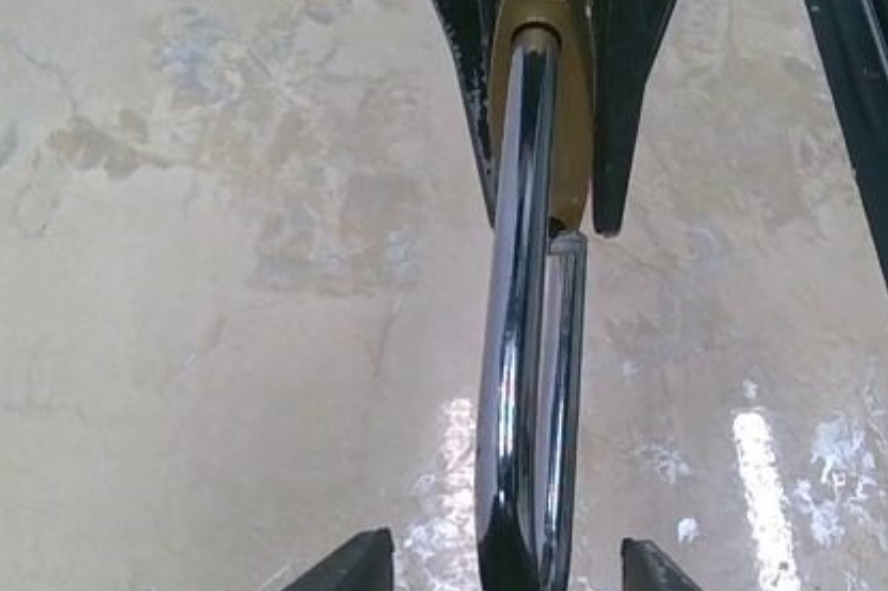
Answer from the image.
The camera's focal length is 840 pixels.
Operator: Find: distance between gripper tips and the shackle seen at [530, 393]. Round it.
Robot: Something like 2 inches.
